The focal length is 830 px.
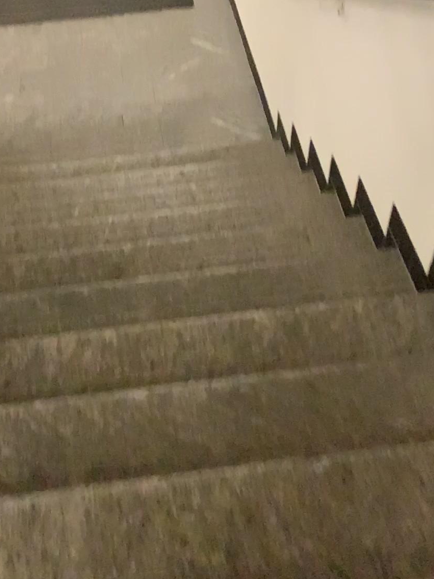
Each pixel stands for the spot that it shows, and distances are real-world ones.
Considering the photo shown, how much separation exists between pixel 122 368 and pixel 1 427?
33 cm

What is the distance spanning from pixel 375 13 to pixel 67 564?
184cm

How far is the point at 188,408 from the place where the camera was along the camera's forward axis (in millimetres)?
1780

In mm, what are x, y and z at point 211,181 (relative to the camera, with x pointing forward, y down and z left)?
(3560, -466, 22)

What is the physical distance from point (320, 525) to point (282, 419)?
0.31 m

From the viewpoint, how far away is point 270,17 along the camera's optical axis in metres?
3.89

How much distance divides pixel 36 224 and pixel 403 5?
5.31 feet

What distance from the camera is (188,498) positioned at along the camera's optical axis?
1.58m

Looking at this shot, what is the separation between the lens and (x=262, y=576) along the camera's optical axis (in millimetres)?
1432

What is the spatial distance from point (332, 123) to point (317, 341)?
1.26 m

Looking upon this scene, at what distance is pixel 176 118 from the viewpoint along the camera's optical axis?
14.4 feet

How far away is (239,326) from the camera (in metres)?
2.21

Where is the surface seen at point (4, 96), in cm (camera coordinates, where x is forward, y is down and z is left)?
(462, -111, 122)

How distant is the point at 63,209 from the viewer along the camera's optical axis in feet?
11.0

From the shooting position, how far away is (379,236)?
2805mm

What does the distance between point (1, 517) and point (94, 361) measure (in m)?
0.59

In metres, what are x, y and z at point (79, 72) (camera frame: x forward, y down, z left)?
(4.83, -1.30, 0.83)

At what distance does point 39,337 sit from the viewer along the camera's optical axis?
223 cm
